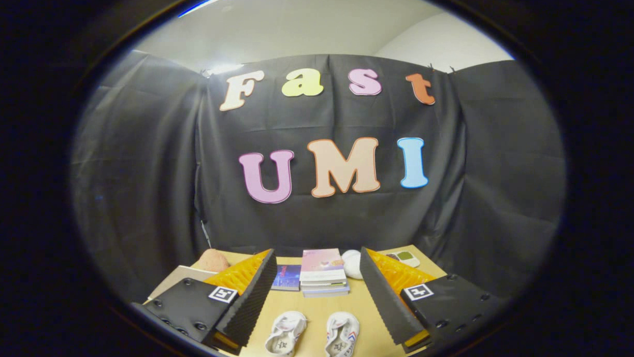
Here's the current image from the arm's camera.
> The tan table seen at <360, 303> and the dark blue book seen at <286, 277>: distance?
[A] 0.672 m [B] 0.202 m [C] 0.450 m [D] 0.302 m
D
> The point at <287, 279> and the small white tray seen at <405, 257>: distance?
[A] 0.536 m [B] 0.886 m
A
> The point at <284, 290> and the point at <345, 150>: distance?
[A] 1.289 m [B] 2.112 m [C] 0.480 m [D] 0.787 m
D
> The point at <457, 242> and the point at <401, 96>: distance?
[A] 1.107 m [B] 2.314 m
A
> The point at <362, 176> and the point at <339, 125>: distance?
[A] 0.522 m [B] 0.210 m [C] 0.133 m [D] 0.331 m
D
